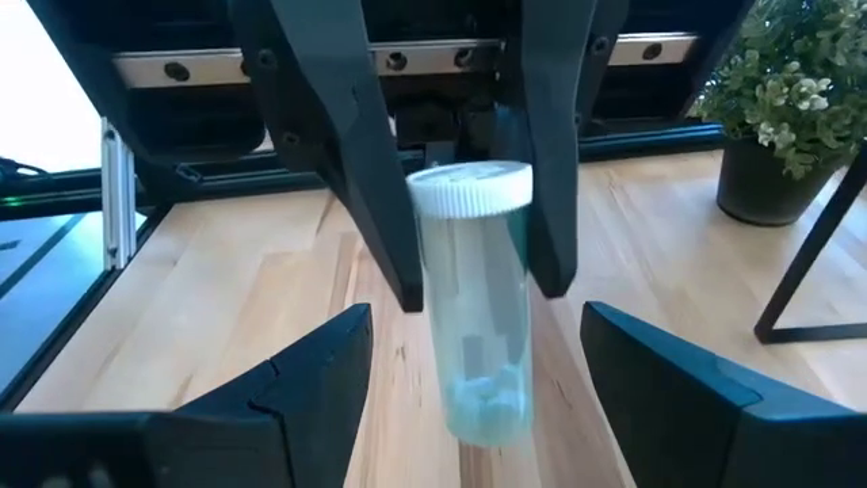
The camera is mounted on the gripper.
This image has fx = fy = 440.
Prompt: From this vantage point, how far off is the pale green medicine bottle?
Response: About 89 mm

Prompt: camera view, up or down, to get the fingers pointed at the pale green medicine bottle
Response: Up

Prompt: Relative to the gripper, how far over to the left or right is the pale green medicine bottle?
Response: Left: 5 mm

